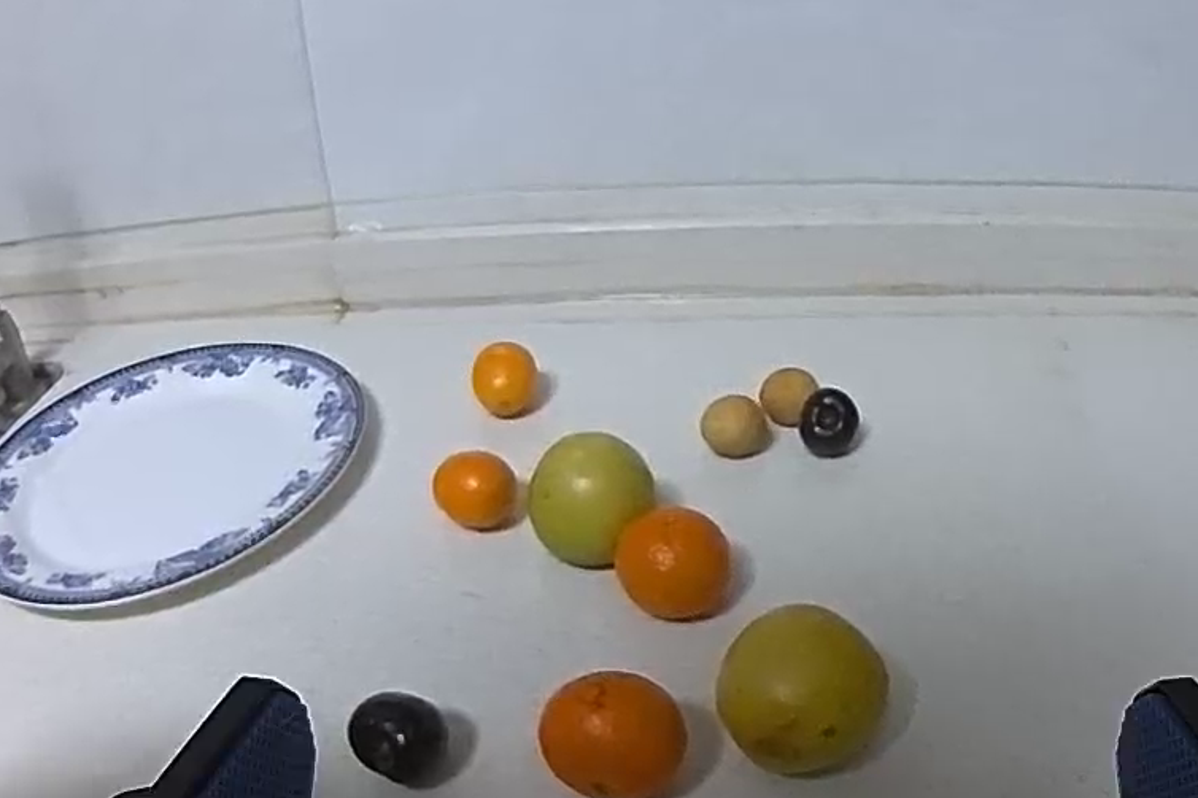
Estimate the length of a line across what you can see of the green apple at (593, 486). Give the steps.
Actual span ≈ 4.9 cm
Opposite edges: (547, 550), (625, 442)
Span in pixels = sqrt((625 - 547)^2 + (550 - 442)^2) = 133 px
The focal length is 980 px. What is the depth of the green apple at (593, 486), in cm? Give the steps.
Depth = focal length * actual span / span in pixels = 980 * 4.9 / 133 = 36.1 cm
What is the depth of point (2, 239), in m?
0.564
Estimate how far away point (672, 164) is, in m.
0.539
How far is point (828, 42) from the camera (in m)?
0.500
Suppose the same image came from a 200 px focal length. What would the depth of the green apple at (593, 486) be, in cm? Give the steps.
Depth = focal length * actual span / span in pixels = 200 * 4.9 / 133 = 7.4 cm
